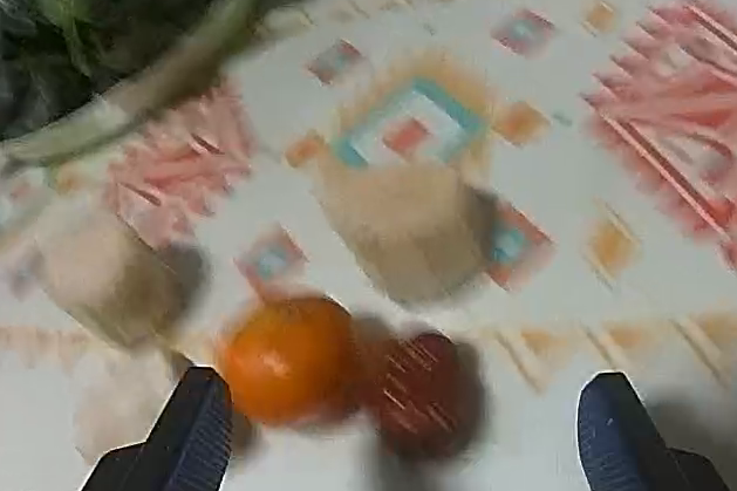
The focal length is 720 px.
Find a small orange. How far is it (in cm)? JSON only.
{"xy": [285, 362], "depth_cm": 15.4}
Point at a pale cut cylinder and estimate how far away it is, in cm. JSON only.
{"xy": [415, 225], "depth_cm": 16.8}
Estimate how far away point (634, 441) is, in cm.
9.3
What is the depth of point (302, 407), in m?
0.155
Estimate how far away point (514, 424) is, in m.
0.154
